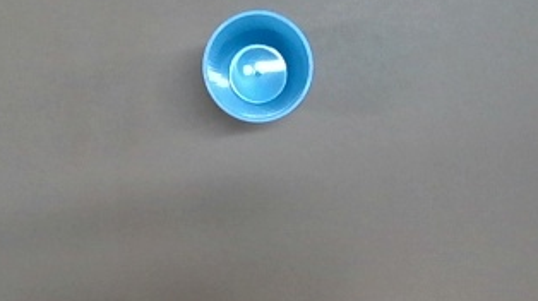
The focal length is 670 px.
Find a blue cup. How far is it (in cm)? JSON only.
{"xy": [257, 60], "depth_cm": 55.6}
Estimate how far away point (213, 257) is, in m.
0.628
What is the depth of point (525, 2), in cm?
58.6
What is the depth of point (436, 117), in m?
0.604
